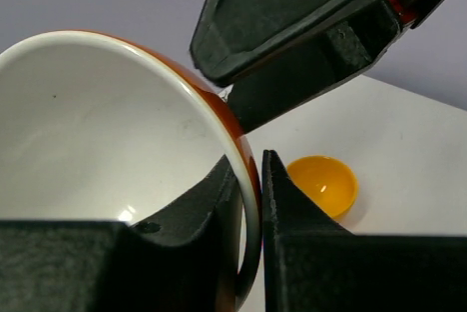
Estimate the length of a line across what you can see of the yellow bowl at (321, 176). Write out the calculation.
Actual size ≈ 9.8 cm
Edge pixels: (303, 158), (352, 204)
Size in the image = √((352 − 303)² + (204 − 158)²) = 67 px
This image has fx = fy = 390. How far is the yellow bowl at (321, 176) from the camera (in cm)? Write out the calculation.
Depth = focal length × actual size / size in the image = 390 × 9.8 / 67 = 57.0 cm
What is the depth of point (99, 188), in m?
0.177
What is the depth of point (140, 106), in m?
0.165
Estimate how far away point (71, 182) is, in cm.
17.2
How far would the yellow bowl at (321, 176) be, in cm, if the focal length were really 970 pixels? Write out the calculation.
Depth = focal length × actual size / size in the image = 970 × 9.8 / 67 = 141.9 cm
